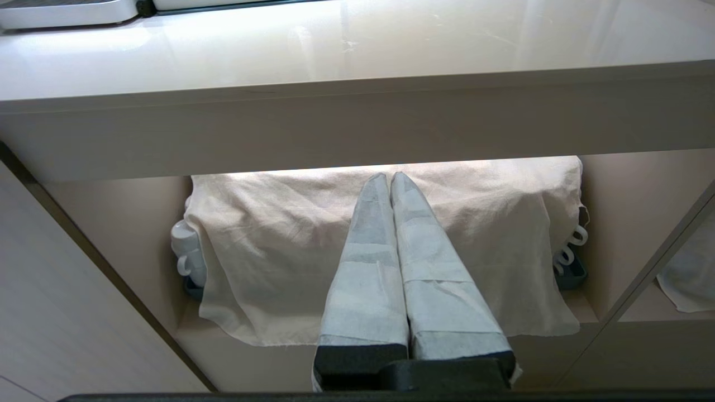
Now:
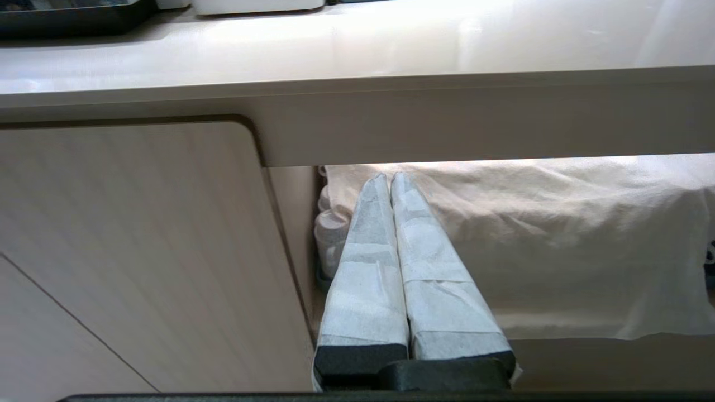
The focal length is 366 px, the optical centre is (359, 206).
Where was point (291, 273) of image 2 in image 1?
[119, 285]
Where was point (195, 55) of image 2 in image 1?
out of view
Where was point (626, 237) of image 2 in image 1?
[474, 241]
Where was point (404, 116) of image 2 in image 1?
[143, 133]
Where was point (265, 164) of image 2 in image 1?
[34, 180]
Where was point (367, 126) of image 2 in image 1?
[114, 142]
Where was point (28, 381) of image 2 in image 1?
out of view
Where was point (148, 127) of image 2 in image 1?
out of view
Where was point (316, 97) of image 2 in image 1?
[47, 115]
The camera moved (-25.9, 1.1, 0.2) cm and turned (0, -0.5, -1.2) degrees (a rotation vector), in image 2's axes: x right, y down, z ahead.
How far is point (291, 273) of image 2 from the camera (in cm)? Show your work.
In image 1: (119, 285)
Lens distortion: small
Corrected for the turn = (119, 285) rotated by (0, 0.5, 1.2) degrees = (122, 280)
Parallax in x = 122 - 291 = -169 px
Pixels from centre = 122 - 359 = -237 px
Depth = (focal length × move right - pixels from centre × move ahead) / parallax = (366 × (-25.9) - (-237) × 0.2) / (-169) = (-9479.4 - (-47.4)) / (-169) = -9432 / (-169) = 55.8 cm
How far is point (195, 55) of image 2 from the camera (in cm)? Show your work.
In image 1: out of view, so can't triangulate
Estimated depth ≈ 40.4 cm
